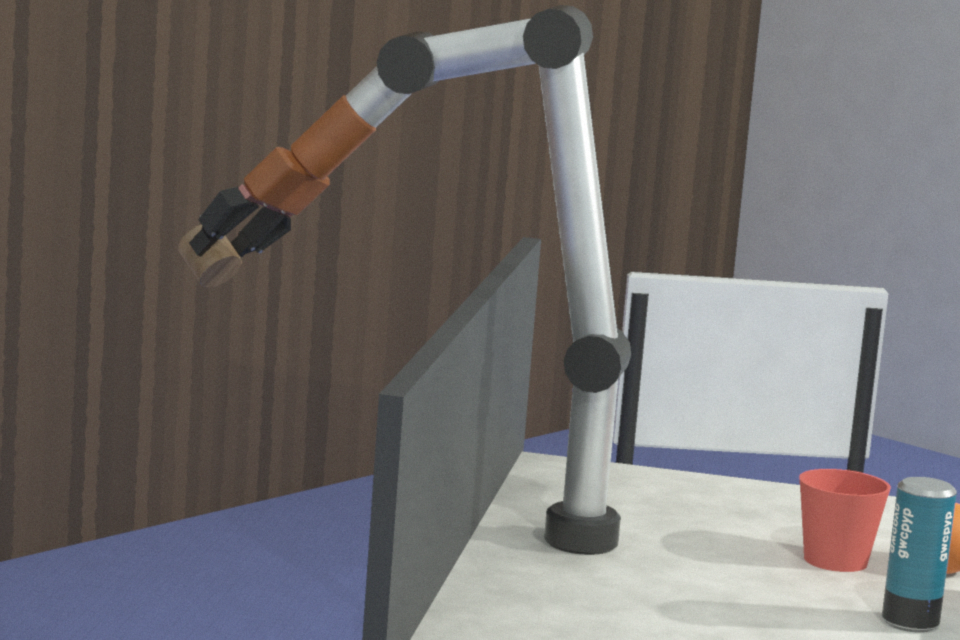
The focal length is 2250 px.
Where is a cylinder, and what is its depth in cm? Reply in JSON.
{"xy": [211, 261], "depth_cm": 221.9}
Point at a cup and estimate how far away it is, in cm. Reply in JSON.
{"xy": [840, 517], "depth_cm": 217.7}
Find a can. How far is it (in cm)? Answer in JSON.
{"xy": [918, 554], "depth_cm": 202.4}
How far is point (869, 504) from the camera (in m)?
2.18
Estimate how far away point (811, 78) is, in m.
6.08
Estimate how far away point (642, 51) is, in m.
5.80
